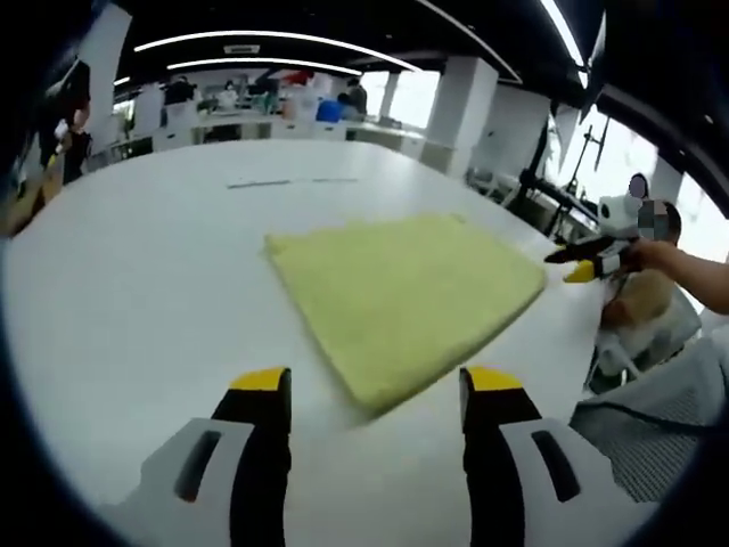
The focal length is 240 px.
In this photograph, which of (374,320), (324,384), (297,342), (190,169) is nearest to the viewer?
(324,384)

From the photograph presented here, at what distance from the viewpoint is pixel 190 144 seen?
1.471 m

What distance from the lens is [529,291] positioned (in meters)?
0.310

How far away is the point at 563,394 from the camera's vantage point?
0.166 meters

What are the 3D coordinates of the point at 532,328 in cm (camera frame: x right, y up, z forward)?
(19.2, -7.3, 24.3)

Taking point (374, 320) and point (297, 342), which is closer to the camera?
point (297, 342)

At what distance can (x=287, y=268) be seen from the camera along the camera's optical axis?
0.774ft

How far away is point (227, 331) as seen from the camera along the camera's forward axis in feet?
0.531

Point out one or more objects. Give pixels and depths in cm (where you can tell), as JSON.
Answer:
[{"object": "yellow garment", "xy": [403, 296], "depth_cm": 24.2}, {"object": "grey mesh chair", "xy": [655, 438]}, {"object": "round white table", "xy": [138, 286]}]

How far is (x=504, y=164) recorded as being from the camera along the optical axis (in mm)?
3932

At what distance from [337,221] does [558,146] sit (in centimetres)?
100.1

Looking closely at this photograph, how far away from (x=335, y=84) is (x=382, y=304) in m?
7.143

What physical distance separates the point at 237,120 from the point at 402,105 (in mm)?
4492

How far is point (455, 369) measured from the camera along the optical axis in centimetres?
18.1

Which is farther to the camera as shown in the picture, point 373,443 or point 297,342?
point 297,342

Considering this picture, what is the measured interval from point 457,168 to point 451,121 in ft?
2.913

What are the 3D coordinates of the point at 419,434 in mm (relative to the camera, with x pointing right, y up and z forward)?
(30, -111, 132)

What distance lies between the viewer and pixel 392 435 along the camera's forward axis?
5.09 inches
